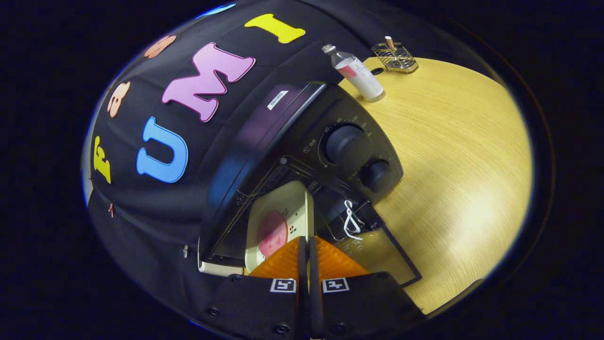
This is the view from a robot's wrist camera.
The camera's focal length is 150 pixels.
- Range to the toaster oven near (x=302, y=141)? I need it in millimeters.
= 104
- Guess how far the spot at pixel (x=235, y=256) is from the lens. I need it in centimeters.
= 22.0
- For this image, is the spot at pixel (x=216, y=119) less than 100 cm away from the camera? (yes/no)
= yes
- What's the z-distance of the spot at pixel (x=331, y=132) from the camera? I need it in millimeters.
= 106
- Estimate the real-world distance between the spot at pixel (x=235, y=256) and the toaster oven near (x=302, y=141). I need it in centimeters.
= 25.5
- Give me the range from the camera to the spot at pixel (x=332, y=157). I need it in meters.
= 0.114
